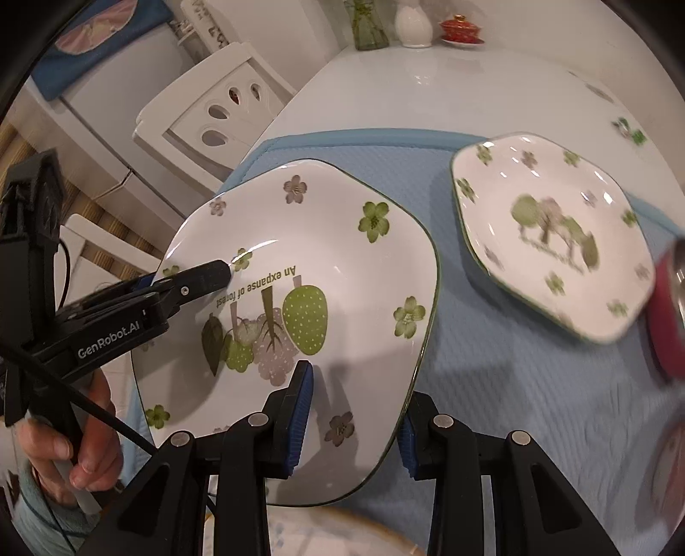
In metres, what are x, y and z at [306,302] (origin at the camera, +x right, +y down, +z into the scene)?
(-0.020, 0.000, 0.140)

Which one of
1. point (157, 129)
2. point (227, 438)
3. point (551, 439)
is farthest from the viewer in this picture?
point (157, 129)

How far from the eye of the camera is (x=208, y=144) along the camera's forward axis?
13.96 inches

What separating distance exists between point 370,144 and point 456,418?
10.44 inches

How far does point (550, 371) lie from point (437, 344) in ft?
0.278

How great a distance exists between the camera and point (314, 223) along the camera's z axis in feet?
0.474

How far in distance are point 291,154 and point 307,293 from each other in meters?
0.223

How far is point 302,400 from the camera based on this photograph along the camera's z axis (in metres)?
0.097

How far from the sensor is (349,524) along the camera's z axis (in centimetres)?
11.0

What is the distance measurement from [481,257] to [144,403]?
22.8cm

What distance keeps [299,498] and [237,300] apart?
12.0cm

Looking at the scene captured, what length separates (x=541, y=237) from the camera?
0.159 metres

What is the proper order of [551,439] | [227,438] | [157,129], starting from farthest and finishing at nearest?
1. [157,129]
2. [551,439]
3. [227,438]

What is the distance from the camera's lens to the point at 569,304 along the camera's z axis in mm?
136

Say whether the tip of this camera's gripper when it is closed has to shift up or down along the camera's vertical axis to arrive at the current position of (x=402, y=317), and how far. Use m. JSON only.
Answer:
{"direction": "up", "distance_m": 0.031}

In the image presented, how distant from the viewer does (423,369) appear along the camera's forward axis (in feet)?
0.518

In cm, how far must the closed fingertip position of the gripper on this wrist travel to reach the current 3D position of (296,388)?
3.6

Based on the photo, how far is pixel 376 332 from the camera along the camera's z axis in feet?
0.366

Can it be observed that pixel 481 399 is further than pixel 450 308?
No

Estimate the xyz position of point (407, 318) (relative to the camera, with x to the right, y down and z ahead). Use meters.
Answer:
(0.025, 0.006, 0.100)

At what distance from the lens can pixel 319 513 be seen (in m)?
0.118

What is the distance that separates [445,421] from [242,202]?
0.167 m

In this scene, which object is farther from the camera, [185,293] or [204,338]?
[204,338]

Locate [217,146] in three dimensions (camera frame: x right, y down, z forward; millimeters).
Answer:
(-223, -274, 362)

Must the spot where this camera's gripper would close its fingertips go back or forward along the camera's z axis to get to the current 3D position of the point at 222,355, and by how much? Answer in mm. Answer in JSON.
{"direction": "forward", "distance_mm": 21}

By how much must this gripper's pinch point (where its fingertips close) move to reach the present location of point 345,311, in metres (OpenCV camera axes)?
(0.000, -0.032, 0.000)

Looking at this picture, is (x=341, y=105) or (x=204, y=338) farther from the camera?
(x=341, y=105)
